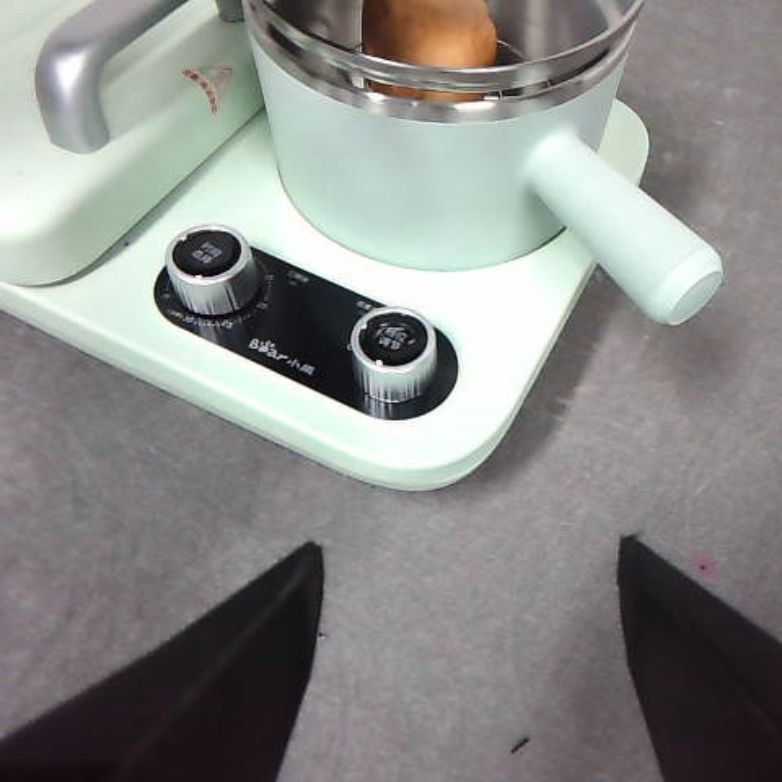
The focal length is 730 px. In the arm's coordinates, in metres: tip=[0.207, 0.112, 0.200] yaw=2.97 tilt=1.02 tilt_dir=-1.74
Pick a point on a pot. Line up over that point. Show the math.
Pot: at (426, 163)
Spot straight below the gripper: (466, 773)
Offset right in the image ≈ -0.018 m
Offset up in the image ≈ 0.183 m
Image right, in the arm's axes = (cos(yaw), sin(yaw)) = (cos(2.97), sin(2.97)) = (-0.985, 0.171)
Image up, in the arm's axes = (-sin(yaw), cos(yaw)) = (-0.171, -0.985)
Move = offset right × image right + offset up × image up = -0.018 × (-0.985, 0.171) + 0.183 × (-0.171, -0.985) = (-0.014, -0.183) m
Goal = tip + move = (0.207, 0.112) + (-0.014, -0.183) = (0.193, -0.071) m
Distance to move = √((-0.014)² + (-0.183)²) = 0.184 m
Lined up to begin with (within 0.02 m)? 0.184 ≥ 0.02, so no
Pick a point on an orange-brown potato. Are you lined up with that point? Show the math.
Orange-brown potato: at (427, 30)
Spot straight below the gripper: (466, 773)
Offset right in the image ≈ -0.019 m
Offset up in the image ≈ 0.235 m
Image right, in the arm's axes = (cos(yaw), sin(yaw)) = (cos(2.97), sin(2.97)) = (-0.985, 0.171)
Image up, in the arm's axes = (-sin(yaw), cos(yaw)) = (-0.171, -0.985)
Move = offset right × image right + offset up × image up = -0.019 × (-0.985, 0.171) + 0.235 × (-0.171, -0.985) = (-0.021, -0.235) m
Goal = tip + move = (0.207, 0.112) + (-0.021, -0.235) = (0.186, -0.123) m
Distance to move = √((-0.021)² + (-0.235)²) = 0.236 m
Lined up (within 0.02 m)? 0.236 ≥ 0.02, so no
